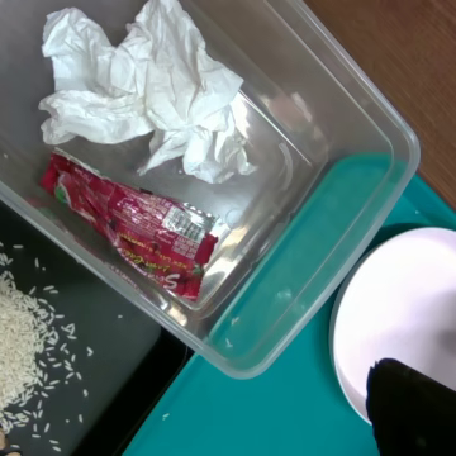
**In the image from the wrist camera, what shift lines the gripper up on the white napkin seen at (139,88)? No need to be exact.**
2 centimetres to the left, 4 centimetres up

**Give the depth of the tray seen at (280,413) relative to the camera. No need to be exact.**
36 centimetres

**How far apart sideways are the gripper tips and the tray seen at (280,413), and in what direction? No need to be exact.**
9 centimetres to the right

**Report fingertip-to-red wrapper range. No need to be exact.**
21 centimetres

